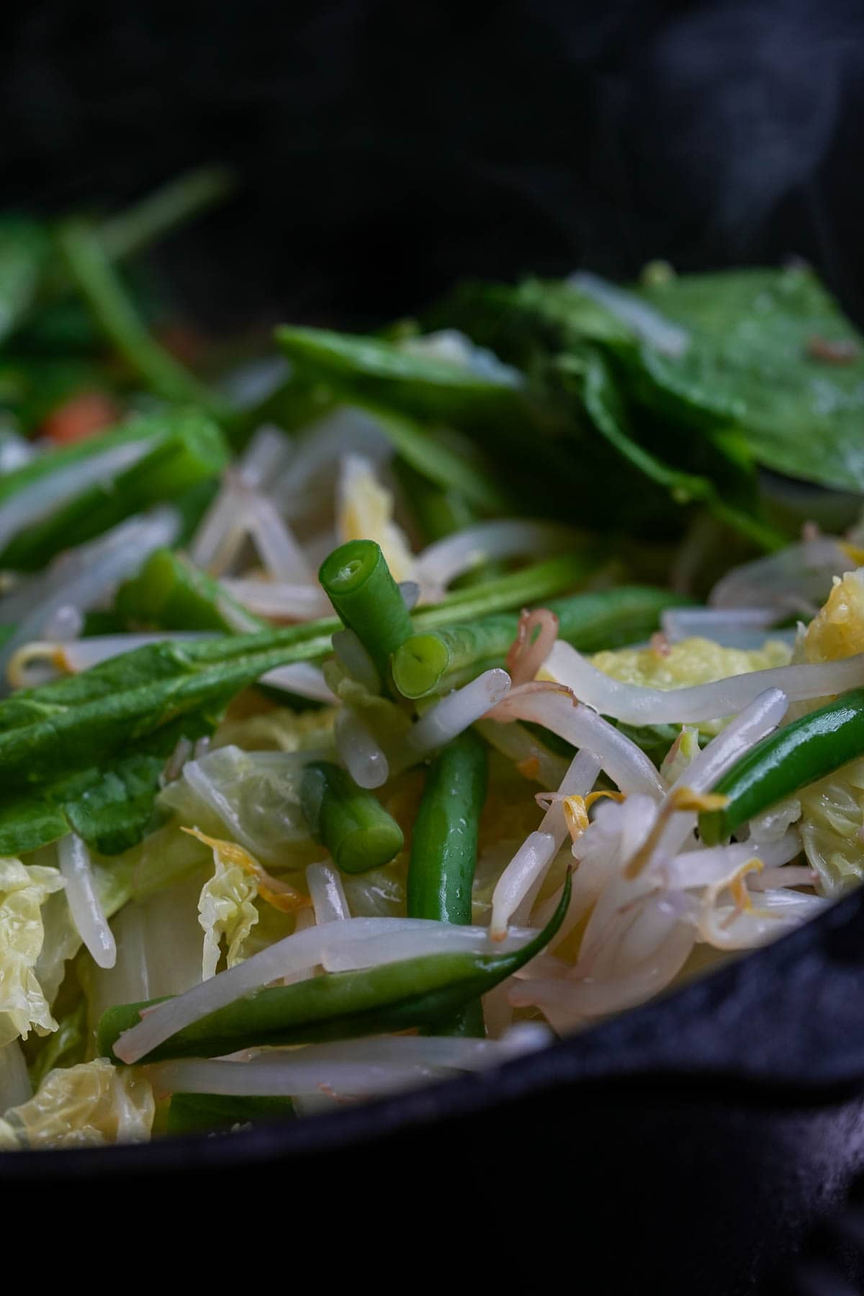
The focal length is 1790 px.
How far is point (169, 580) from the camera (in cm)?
31.5
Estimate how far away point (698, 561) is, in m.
0.35
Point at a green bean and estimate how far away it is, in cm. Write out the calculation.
Position in the image: (338, 1004)
Edge pixels: (101, 1054), (560, 926)
Apparent size = sqrt((560 - 101)^2 + (1054 - 926)^2) = 477 px
True size: about 6.5 cm
Depth = focal length * true size / apparent size = 1790 * 6.5 / 477 = 24.4 cm
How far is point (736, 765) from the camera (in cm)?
25.2
